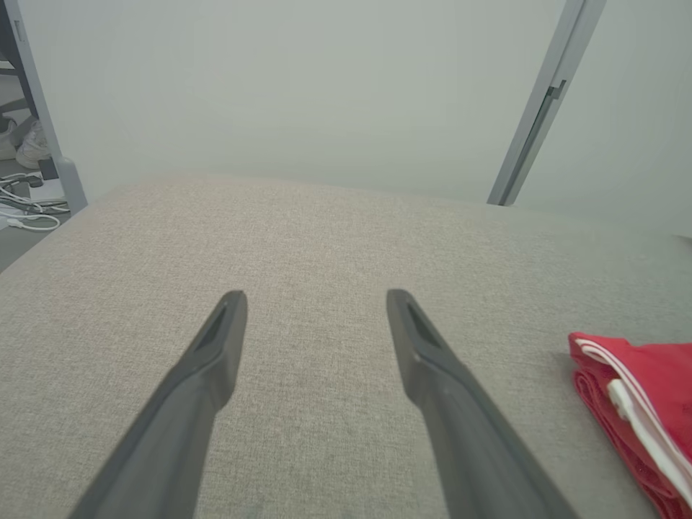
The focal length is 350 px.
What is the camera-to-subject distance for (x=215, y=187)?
45.4 centimetres

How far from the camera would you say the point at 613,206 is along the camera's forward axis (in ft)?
2.704

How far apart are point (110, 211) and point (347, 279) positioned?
283 millimetres

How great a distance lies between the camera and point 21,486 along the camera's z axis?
15.5 cm

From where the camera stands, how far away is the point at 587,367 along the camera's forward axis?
23.8 centimetres

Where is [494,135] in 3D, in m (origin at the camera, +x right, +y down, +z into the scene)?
(0.299, -0.251, 0.742)

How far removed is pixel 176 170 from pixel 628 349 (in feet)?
2.718

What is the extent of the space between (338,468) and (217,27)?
2.403ft

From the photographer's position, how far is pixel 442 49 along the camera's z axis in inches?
25.83

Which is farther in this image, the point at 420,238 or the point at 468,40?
the point at 468,40

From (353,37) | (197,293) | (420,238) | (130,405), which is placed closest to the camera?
(130,405)

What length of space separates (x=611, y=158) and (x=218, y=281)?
2.785 feet

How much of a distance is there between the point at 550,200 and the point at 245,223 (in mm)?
734

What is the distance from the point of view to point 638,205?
819 mm

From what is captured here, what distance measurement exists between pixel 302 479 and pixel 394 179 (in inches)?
27.08

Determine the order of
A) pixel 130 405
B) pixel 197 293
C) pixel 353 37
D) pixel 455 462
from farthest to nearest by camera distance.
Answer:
pixel 353 37
pixel 197 293
pixel 130 405
pixel 455 462

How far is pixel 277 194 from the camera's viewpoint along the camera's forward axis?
0.450m

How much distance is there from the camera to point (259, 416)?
20.0cm

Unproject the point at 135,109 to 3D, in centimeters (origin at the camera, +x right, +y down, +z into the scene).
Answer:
(-43.6, -31.2, 71.1)

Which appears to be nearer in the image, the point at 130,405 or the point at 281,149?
the point at 130,405

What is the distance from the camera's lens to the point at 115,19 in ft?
2.043

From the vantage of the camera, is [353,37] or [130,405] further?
[353,37]

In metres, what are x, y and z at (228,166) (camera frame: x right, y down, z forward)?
(-0.259, -0.206, 0.773)
